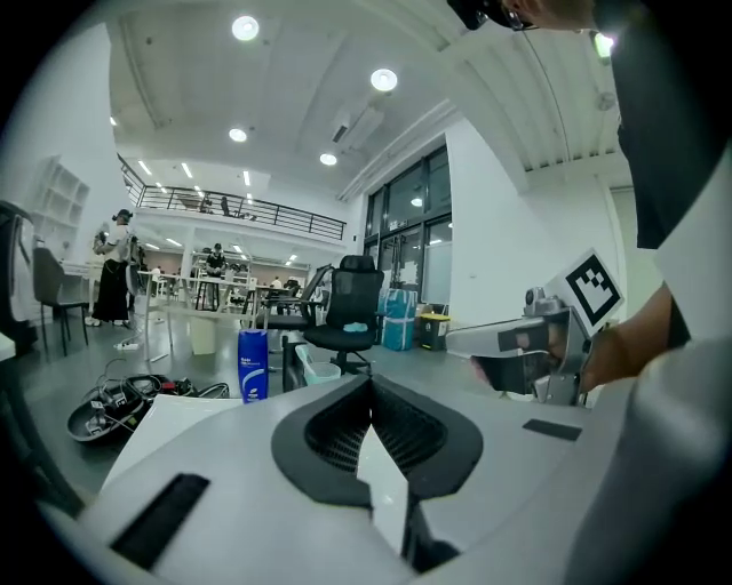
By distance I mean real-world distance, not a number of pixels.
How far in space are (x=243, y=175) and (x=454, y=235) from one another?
22.789ft

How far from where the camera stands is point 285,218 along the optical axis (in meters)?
5.191

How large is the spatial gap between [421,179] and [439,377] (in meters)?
4.240

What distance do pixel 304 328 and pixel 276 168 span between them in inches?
243.59

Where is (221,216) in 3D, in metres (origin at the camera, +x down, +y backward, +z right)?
(-2.110, -3.787, -4.104)

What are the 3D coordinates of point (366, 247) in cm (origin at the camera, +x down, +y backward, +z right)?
(-144.6, -557.7, -1.4)

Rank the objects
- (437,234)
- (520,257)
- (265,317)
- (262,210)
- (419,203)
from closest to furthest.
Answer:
(265,317), (520,257), (437,234), (419,203), (262,210)

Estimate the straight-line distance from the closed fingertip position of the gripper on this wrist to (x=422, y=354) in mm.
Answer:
2379

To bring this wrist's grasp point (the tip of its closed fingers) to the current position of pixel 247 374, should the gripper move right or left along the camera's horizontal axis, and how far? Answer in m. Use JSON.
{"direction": "left", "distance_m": 0.218}

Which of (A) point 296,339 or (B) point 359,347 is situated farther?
(B) point 359,347

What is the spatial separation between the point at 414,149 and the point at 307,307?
173.51 inches

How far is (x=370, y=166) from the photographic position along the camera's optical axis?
4353mm

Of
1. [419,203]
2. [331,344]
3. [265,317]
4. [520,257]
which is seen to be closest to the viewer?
[331,344]

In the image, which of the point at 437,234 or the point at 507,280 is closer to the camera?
the point at 507,280

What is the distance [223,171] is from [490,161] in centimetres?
750.2

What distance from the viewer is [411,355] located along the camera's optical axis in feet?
7.039

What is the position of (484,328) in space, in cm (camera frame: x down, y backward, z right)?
(3.9, -15.8, 12.2)

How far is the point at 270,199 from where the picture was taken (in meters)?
4.952

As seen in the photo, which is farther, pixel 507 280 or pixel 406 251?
pixel 406 251

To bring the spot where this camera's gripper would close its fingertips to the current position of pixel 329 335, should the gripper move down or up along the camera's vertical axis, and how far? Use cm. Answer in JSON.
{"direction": "down", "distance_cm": 25.8}

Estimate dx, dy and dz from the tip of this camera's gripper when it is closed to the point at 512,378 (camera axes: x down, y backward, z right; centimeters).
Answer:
(4.7, -4.0, 15.9)

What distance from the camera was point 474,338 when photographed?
0.530ft

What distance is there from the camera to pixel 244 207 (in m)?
4.562

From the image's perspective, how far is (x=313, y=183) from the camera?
5.632 metres

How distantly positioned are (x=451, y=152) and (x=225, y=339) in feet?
15.923

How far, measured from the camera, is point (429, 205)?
3.543 meters

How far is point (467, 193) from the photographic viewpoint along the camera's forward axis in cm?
240.7
